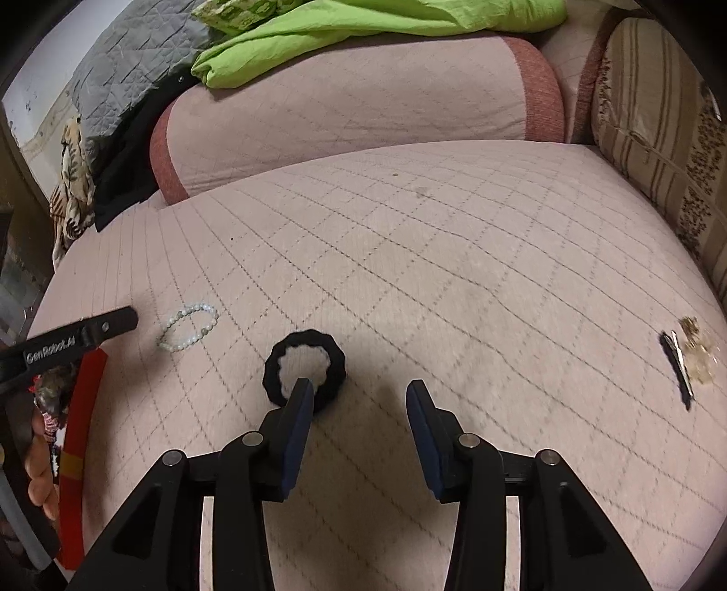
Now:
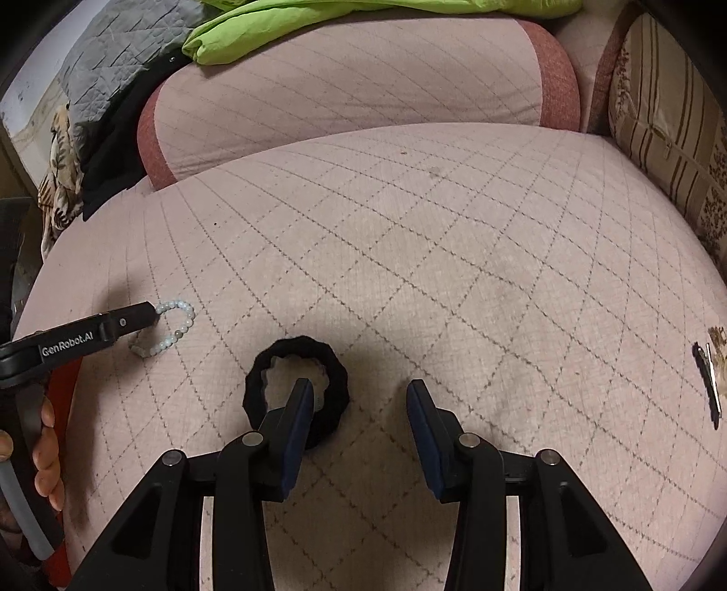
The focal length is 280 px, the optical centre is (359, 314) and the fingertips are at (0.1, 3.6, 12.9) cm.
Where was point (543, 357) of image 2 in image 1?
[503, 342]
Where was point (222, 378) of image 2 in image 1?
[243, 365]
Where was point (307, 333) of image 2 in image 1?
[314, 327]
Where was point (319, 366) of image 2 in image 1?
[323, 352]
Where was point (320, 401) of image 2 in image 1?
[323, 378]
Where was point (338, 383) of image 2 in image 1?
[337, 365]
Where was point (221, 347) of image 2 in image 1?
[242, 340]
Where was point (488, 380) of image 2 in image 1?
[456, 361]
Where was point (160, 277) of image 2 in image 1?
[183, 285]
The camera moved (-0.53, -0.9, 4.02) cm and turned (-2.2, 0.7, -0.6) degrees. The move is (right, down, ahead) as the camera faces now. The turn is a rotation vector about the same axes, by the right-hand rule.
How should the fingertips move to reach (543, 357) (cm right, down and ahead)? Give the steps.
Same point in image 1: (503, 342)
Lens distortion: too large to triangulate
Depth by eye: about 12.0 cm
Right of the camera: about 9.4 cm
Down from the camera: about 2.2 cm
From the fingertips = (right, down, depth) - fingertips = (9.4, 2.2, 12.0) - (0.1, 3.6, 12.9) = (9.3, -1.4, -0.9) cm
If I closed now, would that point be between the fingertips? no
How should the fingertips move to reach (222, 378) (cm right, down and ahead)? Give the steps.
Same point in image 1: (243, 365)
Lens distortion: too large to triangulate
Depth by eye: about 14.6 cm
Right of the camera: about -8.0 cm
Down from the camera: about 3.8 cm
From the fingertips = (right, down, depth) - fingertips = (-8.0, 3.8, 14.6) - (0.1, 3.6, 12.9) = (-8.1, 0.2, 1.7) cm
If I closed now, would that point be between the fingertips? no
